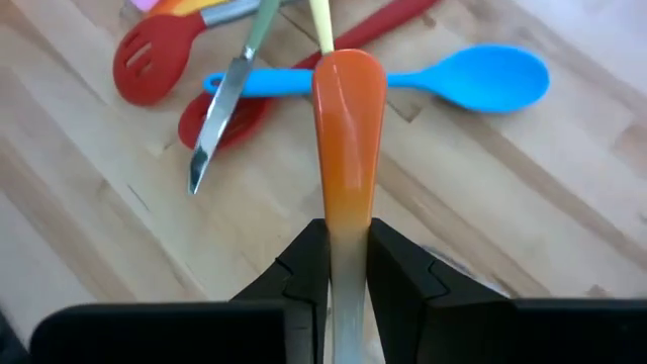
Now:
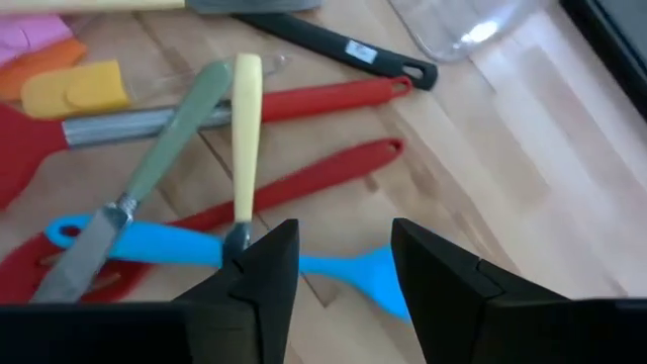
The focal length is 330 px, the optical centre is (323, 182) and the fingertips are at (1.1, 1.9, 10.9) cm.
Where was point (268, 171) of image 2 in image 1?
[343, 27]
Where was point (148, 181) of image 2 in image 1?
[257, 36]
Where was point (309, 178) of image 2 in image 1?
[377, 21]
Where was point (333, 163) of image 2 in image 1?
[393, 7]
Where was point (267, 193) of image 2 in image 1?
[345, 39]
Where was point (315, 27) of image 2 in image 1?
out of view
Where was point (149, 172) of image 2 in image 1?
[257, 31]
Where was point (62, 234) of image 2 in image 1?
[211, 84]
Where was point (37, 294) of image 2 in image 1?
[201, 133]
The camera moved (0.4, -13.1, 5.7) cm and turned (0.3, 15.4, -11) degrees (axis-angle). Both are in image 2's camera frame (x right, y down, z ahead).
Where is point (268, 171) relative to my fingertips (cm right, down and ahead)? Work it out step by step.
Match in image 1: (343, 27)
Lens distortion: small
With the camera's turn undone = (343, 27) rotated by (-0.3, -15.4, 11) degrees = (284, 26)
Parallax in y = 26 - 171 = -145 px
Pixels from centre = 26 - 182 = -156 px
Depth = (focal length * move down - pixels from centre * move ahead) / parallax = (330 * (-13.1) - (-156) * 5.7) / (-145) = (-4323 - (-889.2)) / (-145) = -3433.8 / (-145) = 23.7 cm
Right of the camera = (x - centre x) * depth / focal length = (268 - 323) * 23.7 / 330 = -4.0 cm
Down from the camera = (y - centre y) * depth / focal length = (171 - 182) * 23.7 / 330 = -0.8 cm
Offset = (right, down, depth) - fingertips = (-4.0, -0.8, 23.7) - (1.1, 1.9, 10.9) = (-5.1, -2.7, 12.8) cm
Is that point where the fingertips would close? no
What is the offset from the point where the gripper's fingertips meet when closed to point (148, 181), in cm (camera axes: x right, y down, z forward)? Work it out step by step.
Match in image 1: (257, 36)
Lens distortion: small
With the camera's turn undone = (257, 36) rotated by (-0.3, -15.4, 11) degrees = (191, 6)
Parallax in y = 6 - 181 = -175 px
Pixels from centre = 6 - 182 = -176 px
Depth = (focal length * move down - pixels from centre * move ahead) / parallax = (330 * (-13.1) - (-176) * 5.7) / (-175) = (-4323 - (-1003.2)) / (-175) = -3319.8 / (-175) = 19.0 cm
Right of the camera = (x - centre x) * depth / focal length = (148 - 323) * 19.0 / 330 = -10.1 cm
Down from the camera = (y - centre y) * depth / focal length = (181 - 182) * 19.0 / 330 = -0.1 cm
Offset = (right, down, depth) - fingertips = (-10.1, -0.1, 19.0) - (1.1, 1.9, 10.9) = (-11.2, -2.0, 8.1) cm
Is that point where the fingertips would close? no
